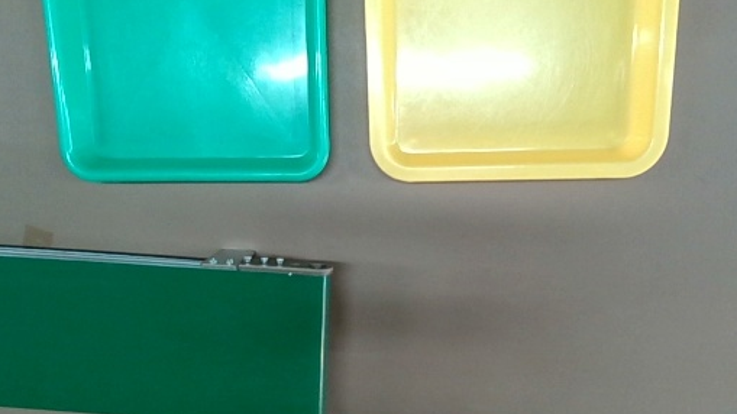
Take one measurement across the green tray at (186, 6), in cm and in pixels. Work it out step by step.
Physical size ≈ 24.8 cm
Edge pixels: (49, 42), (324, 39)
Size in the image = √((324 - 49)² + (42 - 39)²) = 275 px
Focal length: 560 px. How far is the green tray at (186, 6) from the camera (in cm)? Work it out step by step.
Depth = focal length × physical size / size in the image = 560 × 24.8 / 275 = 50.5 cm
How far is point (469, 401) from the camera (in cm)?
58.3
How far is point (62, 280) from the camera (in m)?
0.499
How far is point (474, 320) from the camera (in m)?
0.564
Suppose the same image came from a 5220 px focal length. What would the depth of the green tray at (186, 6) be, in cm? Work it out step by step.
Depth = focal length × physical size / size in the image = 5220 × 24.8 / 275 = 470.7 cm
